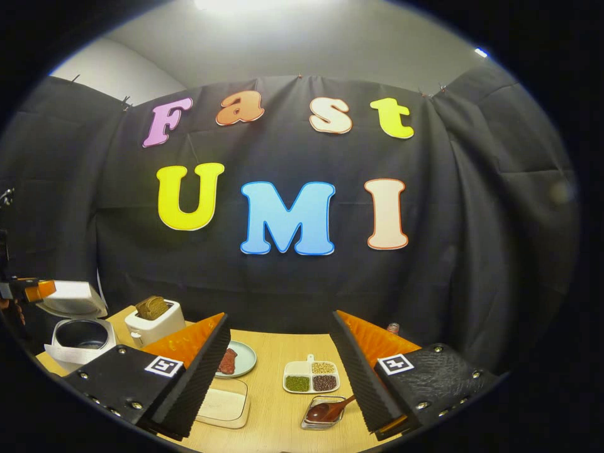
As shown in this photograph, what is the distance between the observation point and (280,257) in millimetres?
713

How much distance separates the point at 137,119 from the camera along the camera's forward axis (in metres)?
0.644

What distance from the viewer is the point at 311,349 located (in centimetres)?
54.4

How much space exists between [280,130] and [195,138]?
36.5cm

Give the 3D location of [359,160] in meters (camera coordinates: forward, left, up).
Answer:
(0.731, -0.231, 0.293)

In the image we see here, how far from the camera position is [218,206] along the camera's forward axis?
27.68 inches

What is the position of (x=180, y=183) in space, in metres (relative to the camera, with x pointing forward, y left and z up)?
(0.690, 0.485, 0.202)

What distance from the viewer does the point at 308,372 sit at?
16.54 inches

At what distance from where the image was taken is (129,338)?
1.283 ft

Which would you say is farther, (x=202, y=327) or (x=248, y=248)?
(x=248, y=248)

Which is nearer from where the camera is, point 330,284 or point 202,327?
point 202,327

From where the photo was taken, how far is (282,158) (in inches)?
28.32

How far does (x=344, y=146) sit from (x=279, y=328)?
33.57 inches

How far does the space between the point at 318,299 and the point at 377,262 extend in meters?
0.273

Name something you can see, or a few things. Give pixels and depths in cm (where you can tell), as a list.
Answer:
- wooden spoon (329, 409)
- chopstick holder (309, 423)
- light wooden table (271, 352): 52.1 cm

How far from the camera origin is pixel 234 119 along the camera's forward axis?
2.326 feet

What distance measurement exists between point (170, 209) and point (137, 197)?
21.4 centimetres
